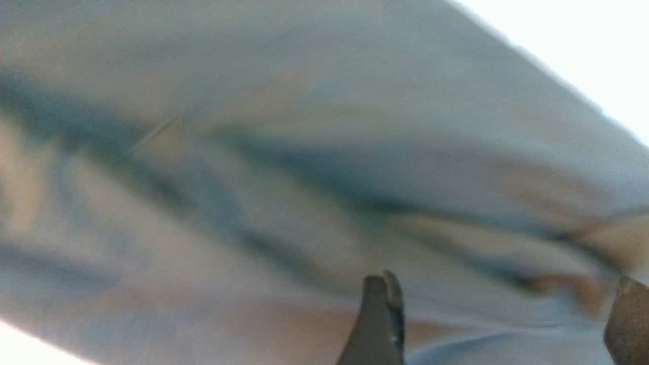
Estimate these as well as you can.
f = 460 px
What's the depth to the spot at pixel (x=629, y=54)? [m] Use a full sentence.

The depth of the spot at pixel (x=629, y=54) is 0.187 metres.

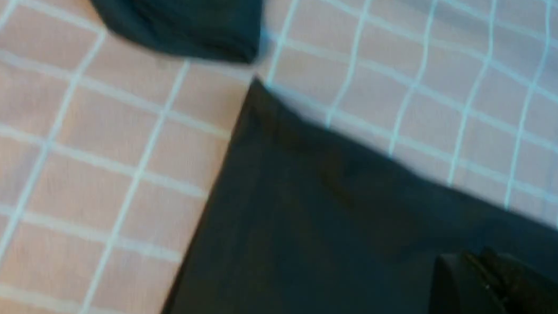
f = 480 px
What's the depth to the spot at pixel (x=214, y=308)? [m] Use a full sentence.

The depth of the spot at pixel (x=214, y=308) is 0.262 metres.

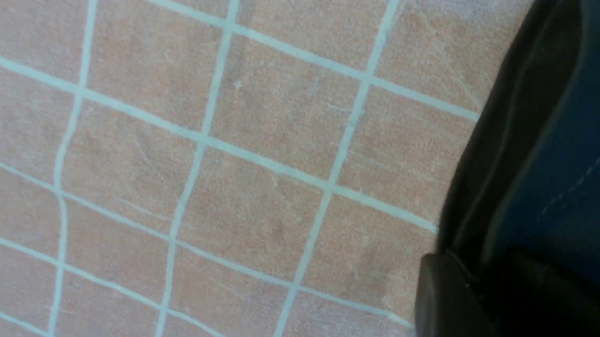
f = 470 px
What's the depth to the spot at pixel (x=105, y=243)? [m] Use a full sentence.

The depth of the spot at pixel (x=105, y=243) is 0.188 metres.

